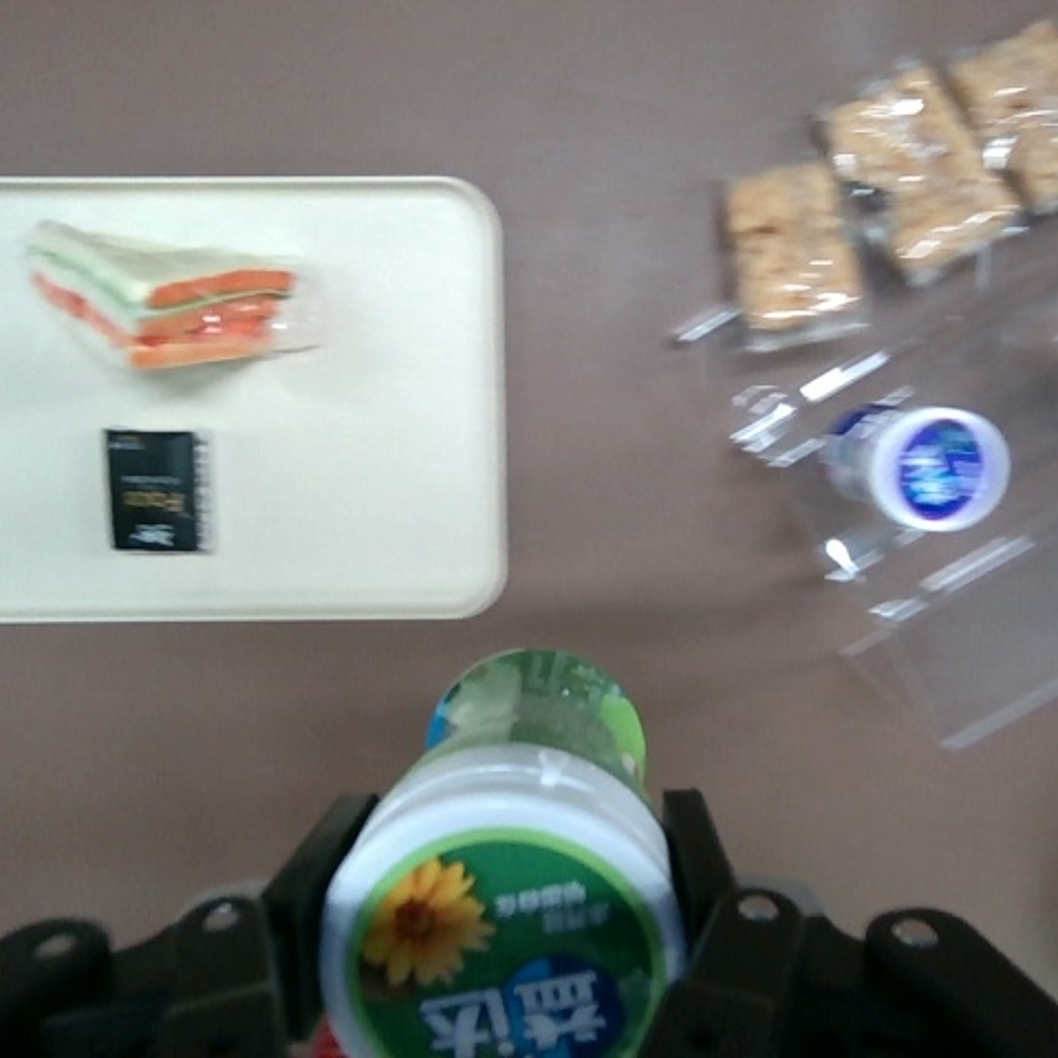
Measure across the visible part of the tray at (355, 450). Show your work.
Physical size ≈ 26.9 cm
Edge pixels: (184, 179), (184, 618)
Apparent size = 618 − 179 = 439 px
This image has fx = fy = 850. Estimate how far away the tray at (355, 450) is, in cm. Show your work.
Distance from the camera = focal length × physical size ÷ apparent size = 850 × 26.9 ÷ 439 = 52.1 cm
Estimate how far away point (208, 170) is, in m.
0.502
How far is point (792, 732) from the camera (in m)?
0.567
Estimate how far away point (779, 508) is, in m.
0.542
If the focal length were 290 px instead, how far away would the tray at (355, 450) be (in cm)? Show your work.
Distance from the camera = focal length × physical size ÷ apparent size = 290 × 26.9 ÷ 439 = 17.8 cm
